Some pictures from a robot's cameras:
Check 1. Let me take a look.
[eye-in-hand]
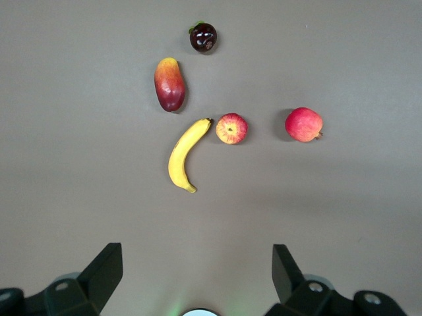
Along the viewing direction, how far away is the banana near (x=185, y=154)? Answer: 623mm.
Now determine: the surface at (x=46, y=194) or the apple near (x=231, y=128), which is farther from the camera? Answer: The surface at (x=46, y=194).
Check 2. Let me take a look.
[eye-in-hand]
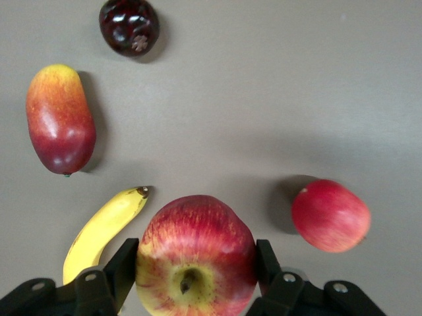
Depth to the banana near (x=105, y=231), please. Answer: 303mm.
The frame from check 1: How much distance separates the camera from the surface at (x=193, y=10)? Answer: 592mm.
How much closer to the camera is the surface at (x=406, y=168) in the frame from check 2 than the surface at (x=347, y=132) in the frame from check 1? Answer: 297mm.
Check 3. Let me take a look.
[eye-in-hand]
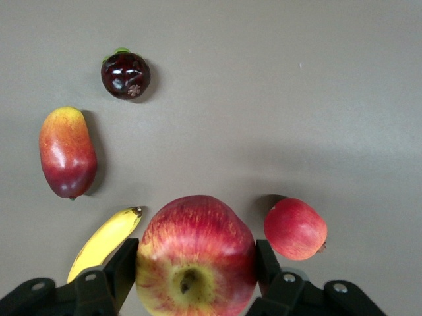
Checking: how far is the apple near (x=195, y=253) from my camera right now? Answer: 128mm.
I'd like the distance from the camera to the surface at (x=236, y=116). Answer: 364mm.
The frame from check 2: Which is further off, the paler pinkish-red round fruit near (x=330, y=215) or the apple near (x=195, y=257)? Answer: The paler pinkish-red round fruit.
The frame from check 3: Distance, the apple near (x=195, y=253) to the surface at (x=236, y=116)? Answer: 264mm.
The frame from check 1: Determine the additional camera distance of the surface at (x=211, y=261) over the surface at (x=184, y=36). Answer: 92mm.
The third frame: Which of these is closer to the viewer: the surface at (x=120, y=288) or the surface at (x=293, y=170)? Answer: The surface at (x=120, y=288).
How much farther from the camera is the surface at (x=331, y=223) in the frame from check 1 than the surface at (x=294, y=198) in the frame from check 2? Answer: 326mm.
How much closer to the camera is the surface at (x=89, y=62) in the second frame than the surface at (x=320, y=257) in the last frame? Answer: 80mm.
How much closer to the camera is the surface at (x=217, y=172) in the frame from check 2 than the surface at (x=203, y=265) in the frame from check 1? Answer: 377mm.
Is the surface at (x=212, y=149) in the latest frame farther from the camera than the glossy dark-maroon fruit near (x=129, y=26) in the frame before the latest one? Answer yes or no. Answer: Yes.
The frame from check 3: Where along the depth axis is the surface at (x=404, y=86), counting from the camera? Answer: 356mm.
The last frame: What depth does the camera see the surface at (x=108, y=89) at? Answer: 322mm.
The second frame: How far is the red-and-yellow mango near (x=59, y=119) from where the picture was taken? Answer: 265mm.
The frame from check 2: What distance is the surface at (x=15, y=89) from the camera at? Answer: 314mm.
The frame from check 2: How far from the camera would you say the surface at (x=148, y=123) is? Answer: 315mm.
